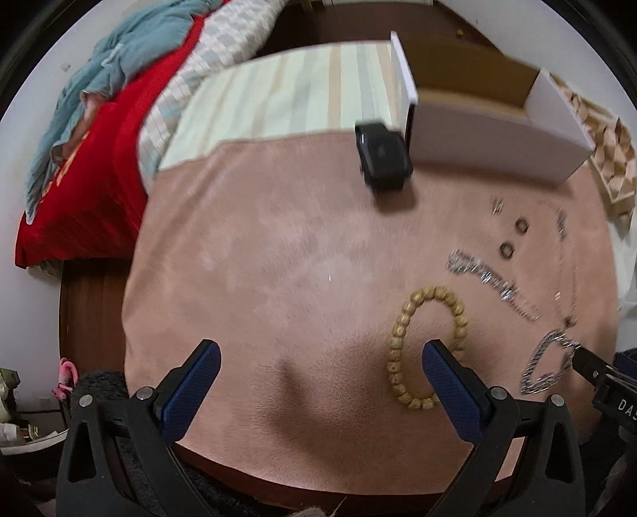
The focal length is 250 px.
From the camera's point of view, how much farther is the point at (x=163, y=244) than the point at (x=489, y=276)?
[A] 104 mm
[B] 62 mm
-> B
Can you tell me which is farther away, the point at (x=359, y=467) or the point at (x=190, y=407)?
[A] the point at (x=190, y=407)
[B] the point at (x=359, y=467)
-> B
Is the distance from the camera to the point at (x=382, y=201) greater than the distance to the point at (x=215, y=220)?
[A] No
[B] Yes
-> A
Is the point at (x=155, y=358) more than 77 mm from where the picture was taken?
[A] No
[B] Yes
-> B
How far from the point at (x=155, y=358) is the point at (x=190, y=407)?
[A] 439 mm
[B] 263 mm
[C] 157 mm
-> C
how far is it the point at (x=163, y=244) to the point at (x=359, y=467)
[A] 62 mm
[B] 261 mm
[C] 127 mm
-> B
